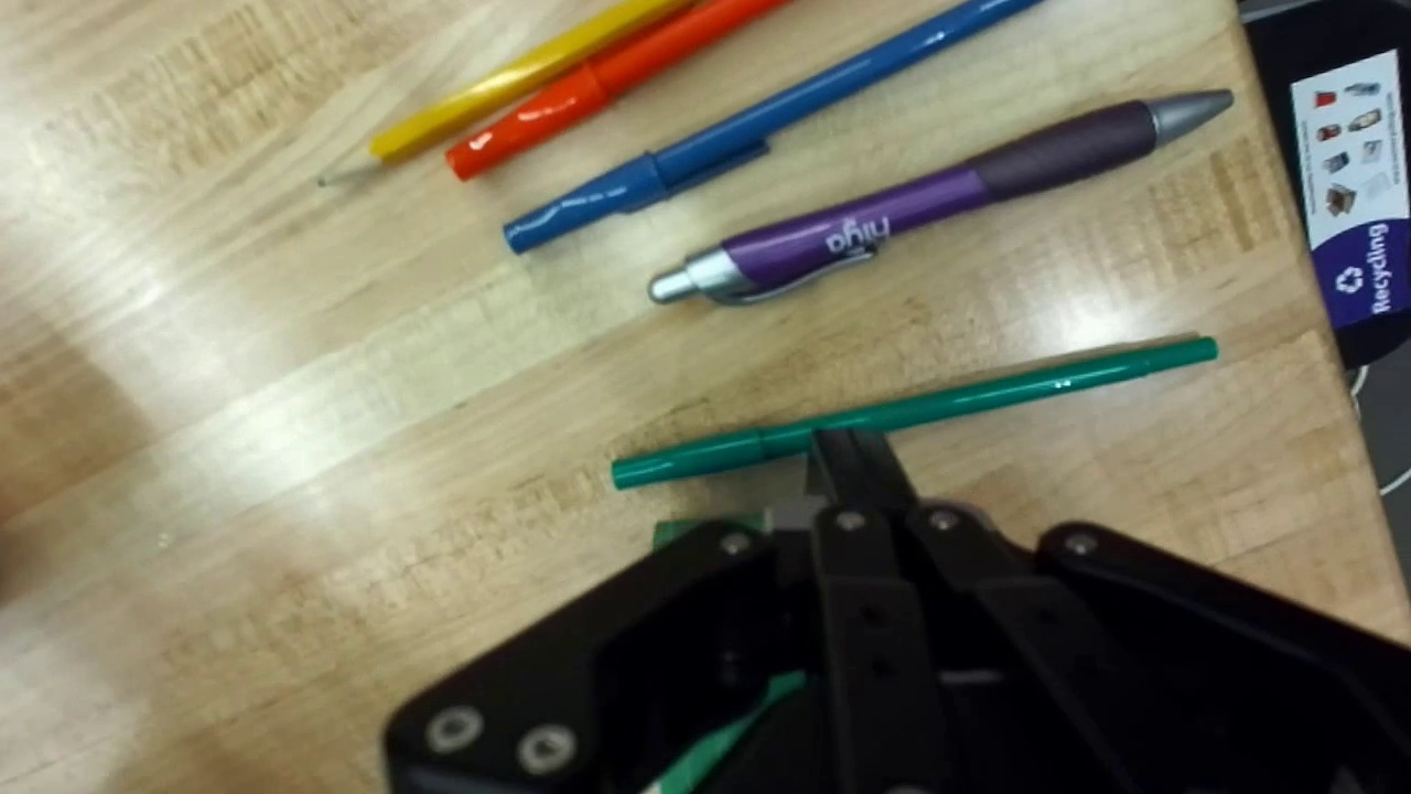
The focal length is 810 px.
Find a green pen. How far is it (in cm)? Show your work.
Position in the image: (948, 403)
Opposite edges: (612, 477), (1214, 341)
Size in the image = √((1214 - 612)² + (477 - 341)²) = 617 px
Actual size ≈ 15.5 cm
Distance = focal length · actual size / size in the image = 810 · 15.5 / 617 = 20.3 cm
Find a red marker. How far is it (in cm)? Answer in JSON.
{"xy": [618, 78], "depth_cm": 18.3}
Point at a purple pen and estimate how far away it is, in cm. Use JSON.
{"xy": [871, 227], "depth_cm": 18.7}
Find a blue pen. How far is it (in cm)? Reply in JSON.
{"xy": [761, 124], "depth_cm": 18.5}
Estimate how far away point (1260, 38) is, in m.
0.61
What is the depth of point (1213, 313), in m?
0.20
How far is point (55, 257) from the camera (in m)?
0.20
